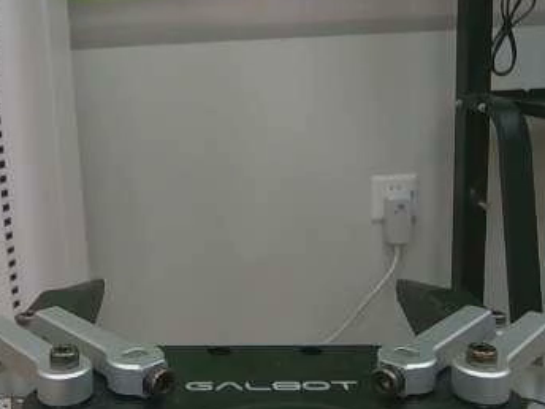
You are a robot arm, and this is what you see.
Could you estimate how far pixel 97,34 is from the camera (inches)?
40.0 in

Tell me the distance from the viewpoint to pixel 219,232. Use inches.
44.6 in

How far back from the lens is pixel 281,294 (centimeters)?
117.8 cm

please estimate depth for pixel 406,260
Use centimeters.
119.0 cm

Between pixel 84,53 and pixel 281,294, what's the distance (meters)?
0.558 m

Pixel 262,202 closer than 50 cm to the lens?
no

